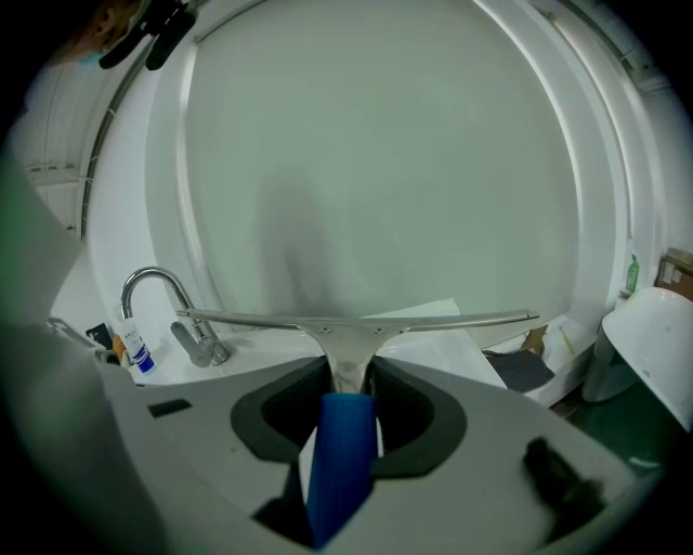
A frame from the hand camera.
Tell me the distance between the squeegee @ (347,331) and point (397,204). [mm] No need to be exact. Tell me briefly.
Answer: Best guess: 394 millimeters.
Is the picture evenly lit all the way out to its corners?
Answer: No, the corners fade to black around the round fisheye view.
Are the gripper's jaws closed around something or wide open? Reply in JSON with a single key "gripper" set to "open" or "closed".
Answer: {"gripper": "closed"}
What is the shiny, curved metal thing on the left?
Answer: A faucet
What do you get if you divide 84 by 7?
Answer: Dividing 84 by 7 gives 12.
